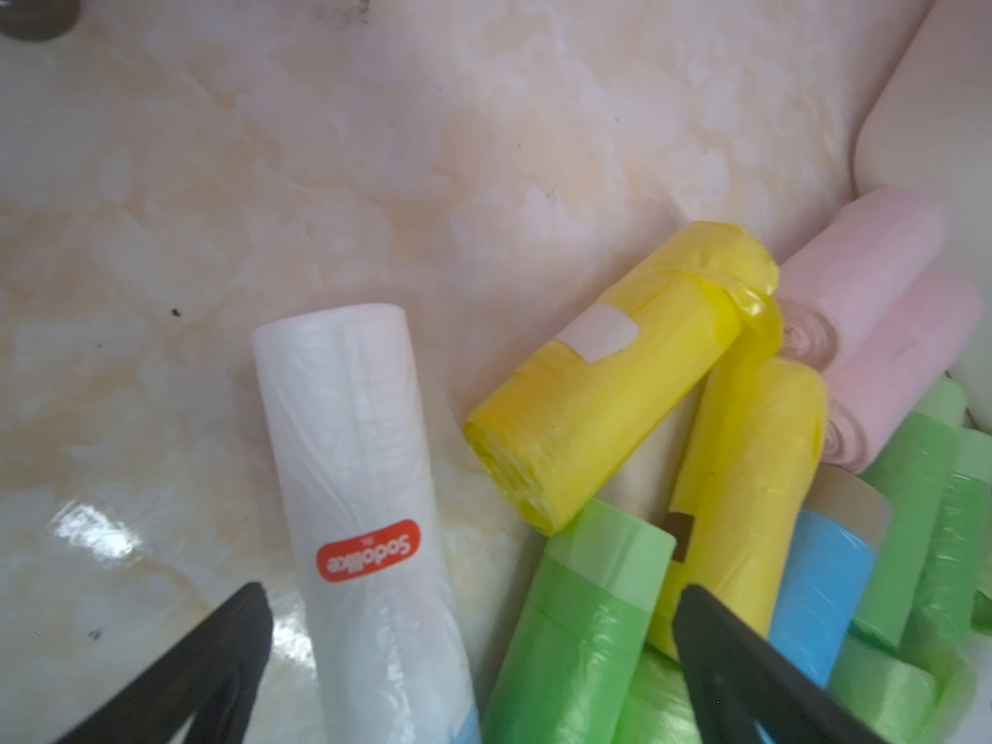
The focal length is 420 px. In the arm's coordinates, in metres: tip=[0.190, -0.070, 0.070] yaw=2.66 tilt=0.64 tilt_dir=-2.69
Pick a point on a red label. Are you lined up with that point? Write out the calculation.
Red label: at (369, 551)
Where the gripper would land if it went straight down: (435, 563)
Offset right in the image: about -0.018 m
Offset up in the image: about 0.006 m
Image right, in the arm's axes = (cos(yaw), sin(yaw)) = (cos(2.66), sin(2.66)) = (-0.886, 0.463)
Image up, in the arm's axes = (-sin(yaw), cos(yaw)) = (-0.463, -0.886)
Move = offset right * image right + offset up * image up = -0.018 * (-0.886, 0.463) + 0.006 * (-0.463, -0.886) = (0.013, -0.014) m
Target = tip + move = (0.190, -0.070) + (0.013, -0.014) = (0.203, -0.084) m
Distance to move = sqrt(0.013^2 + (-0.014)^2) = 0.019 m
Lined up (within 0.02 m)? 0.019 < 0.02, so yes
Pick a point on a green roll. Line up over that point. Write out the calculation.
Green roll: at (584, 619)
Where the gripper would land if it went straight down: (435, 563)
Offset right in the image: about 0.053 m
Offset up in the image: about -0.026 m
Image right, in the arm's axes = (cos(yaw), sin(yaw)) = (cos(2.66), sin(2.66)) = (-0.886, 0.463)
Image up, in the arm's axes = (-sin(yaw), cos(yaw)) = (-0.463, -0.886)
Move = offset right * image right + offset up * image up = 0.053 * (-0.886, 0.463) + (-0.026) * (-0.463, -0.886) = (-0.035, 0.048) m
Target = tip + move = (0.190, -0.070) + (-0.035, 0.048) = (0.155, -0.022) m
Distance to move = sqrt((-0.035)^2 + 0.048^2) = 0.059 m
Already lined up (within 0.02 m)? 0.059 >= 0.02, so no
